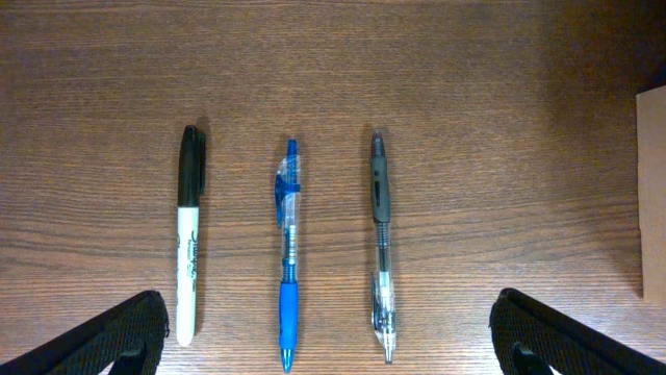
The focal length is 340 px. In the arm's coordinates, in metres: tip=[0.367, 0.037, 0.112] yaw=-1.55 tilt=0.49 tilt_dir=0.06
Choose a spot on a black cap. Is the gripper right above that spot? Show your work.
Black cap: pixel (193, 146)
Where the gripper would land: (336, 248)
Offset right in the picture ≈ -0.089 m
Offset up in the picture ≈ 0.063 m
Picture right, in the arm's axes = (cos(yaw), sin(yaw)) = (cos(-1.55), sin(-1.55)) = (0.021, -1.000)
Picture up, in the arm's axes = (-sin(yaw), cos(yaw)) = (1.000, 0.021)
Move = offset right · picture right + offset up · picture up = -0.089 · (0.021, -1.000) + 0.063 · (1.000, 0.021) = (0.061, 0.090) m
Target = tip + move = (0.367, 0.037) + (0.061, 0.090) = (0.428, 0.127) m
Distance to move = √(0.061² + 0.090²) = 0.109 m
Lined up (within 0.02 m)? 0.109 ≥ 0.02, so no
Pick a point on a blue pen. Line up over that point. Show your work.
Blue pen: pixel (287, 182)
Where the gripper would land: (336, 248)
Offset right in the picture ≈ -0.030 m
Offset up in the picture ≈ 0.041 m
Picture right, in the arm's axes = (cos(yaw), sin(yaw)) = (cos(-1.55), sin(-1.55)) = (0.021, -1.000)
Picture up, in the arm's axes = (-sin(yaw), cos(yaw)) = (1.000, 0.021)
Move = offset right · picture right + offset up · picture up = -0.030 · (0.021, -1.000) + 0.041 · (1.000, 0.021) = (0.040, 0.031) m
Target = tip + move = (0.367, 0.037) + (0.040, 0.031) = (0.407, 0.068) m
Distance to move = √(0.040² + 0.031²) = 0.051 m
Lined up to begin with (within 0.02 m)? 0.051 ≥ 0.02, so no
